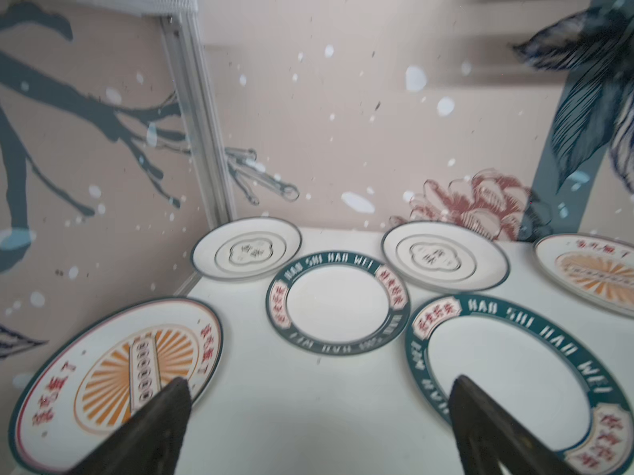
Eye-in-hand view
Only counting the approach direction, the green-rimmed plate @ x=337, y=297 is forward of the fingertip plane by 0.22 m.
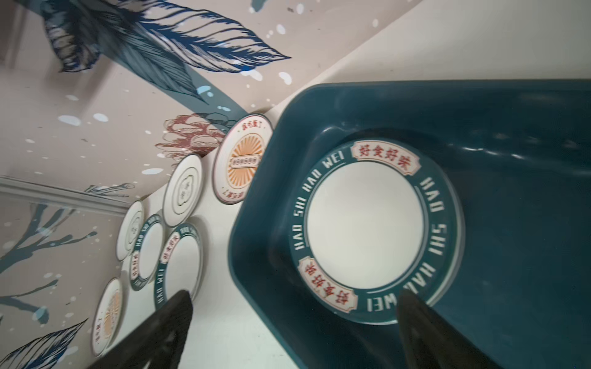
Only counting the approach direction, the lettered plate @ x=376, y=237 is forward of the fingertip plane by 0.10 m.
